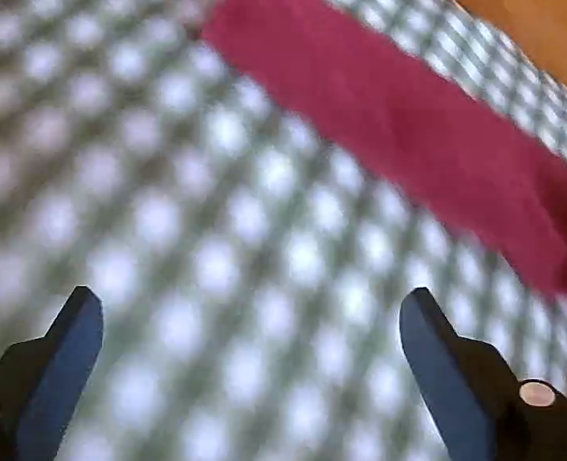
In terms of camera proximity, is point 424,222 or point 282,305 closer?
point 282,305

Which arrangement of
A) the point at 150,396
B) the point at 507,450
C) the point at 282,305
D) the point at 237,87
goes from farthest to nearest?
1. the point at 237,87
2. the point at 282,305
3. the point at 150,396
4. the point at 507,450

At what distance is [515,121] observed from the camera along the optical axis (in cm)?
34.9

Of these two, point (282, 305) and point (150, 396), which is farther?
point (282, 305)

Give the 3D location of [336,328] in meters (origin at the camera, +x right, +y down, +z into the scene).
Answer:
(0.023, 0.042, 0.209)

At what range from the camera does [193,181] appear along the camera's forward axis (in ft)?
0.680

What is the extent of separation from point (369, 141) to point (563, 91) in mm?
291

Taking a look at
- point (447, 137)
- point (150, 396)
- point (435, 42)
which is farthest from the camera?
point (435, 42)

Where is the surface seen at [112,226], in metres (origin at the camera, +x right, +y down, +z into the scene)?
(-0.065, 0.000, 0.180)

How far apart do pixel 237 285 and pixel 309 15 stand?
0.182 meters

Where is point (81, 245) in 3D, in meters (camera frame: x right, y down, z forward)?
(-0.073, 0.007, 0.170)

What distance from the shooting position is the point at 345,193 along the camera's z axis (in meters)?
0.246

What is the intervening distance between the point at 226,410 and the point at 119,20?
0.191 metres

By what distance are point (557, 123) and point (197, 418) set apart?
1.246 ft

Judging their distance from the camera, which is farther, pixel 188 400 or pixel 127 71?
pixel 127 71

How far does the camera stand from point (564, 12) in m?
0.383

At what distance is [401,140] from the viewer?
0.893 feet

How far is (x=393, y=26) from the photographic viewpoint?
0.339 metres

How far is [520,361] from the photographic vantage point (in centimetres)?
24.6

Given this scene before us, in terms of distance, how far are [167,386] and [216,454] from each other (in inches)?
1.17

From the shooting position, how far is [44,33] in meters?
0.202

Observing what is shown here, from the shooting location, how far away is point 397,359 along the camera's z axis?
216 millimetres
